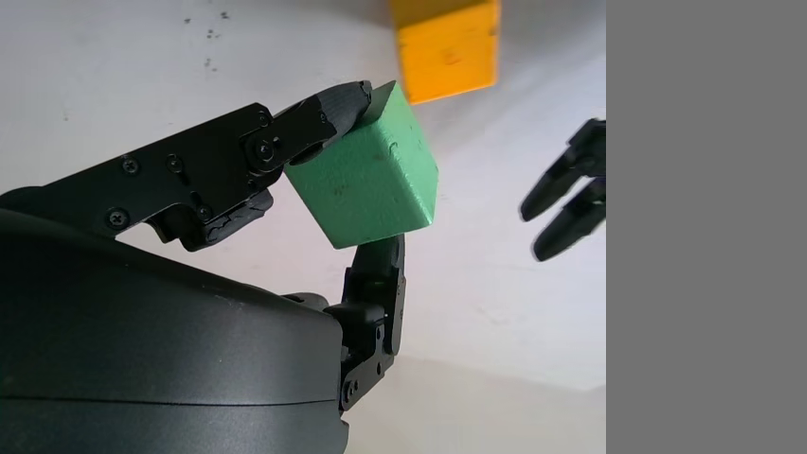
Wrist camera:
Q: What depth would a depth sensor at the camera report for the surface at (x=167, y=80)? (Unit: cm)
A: 32.6 centimetres
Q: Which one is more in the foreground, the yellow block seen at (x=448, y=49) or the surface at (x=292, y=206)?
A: the yellow block seen at (x=448, y=49)
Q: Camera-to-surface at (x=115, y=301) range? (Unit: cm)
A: 5.3 centimetres
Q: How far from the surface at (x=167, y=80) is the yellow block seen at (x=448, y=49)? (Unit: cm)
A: 24.3 centimetres
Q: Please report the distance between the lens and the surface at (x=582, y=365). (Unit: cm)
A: 65.4 centimetres
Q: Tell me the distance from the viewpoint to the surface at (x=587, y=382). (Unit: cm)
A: 70.6 centimetres
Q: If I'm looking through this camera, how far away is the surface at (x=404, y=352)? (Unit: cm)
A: 69.5 centimetres
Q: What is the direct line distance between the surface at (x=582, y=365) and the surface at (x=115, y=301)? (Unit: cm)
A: 82.3 centimetres
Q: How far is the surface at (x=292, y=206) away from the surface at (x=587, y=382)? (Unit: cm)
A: 69.5 centimetres
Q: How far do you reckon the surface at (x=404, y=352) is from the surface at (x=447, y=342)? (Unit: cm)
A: 8.5 centimetres
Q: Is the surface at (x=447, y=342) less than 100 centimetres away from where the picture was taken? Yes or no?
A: yes
